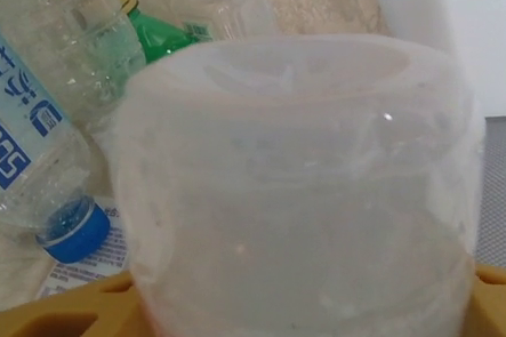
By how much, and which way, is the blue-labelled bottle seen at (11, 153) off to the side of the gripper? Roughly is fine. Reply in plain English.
Relative to the jaws, the side-to-side position of the blue-labelled bottle seen at (11, 153) is 0.12 meters to the left.
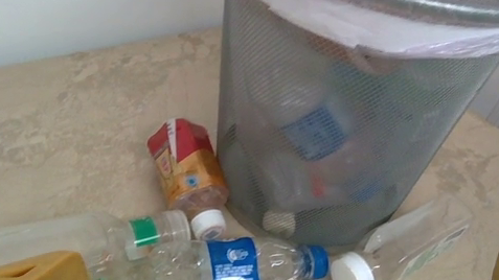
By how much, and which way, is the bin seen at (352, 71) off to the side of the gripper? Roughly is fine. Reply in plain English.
Relative to the jaws, the side-to-side position of the bin seen at (352, 71) is 0.04 meters to the right.
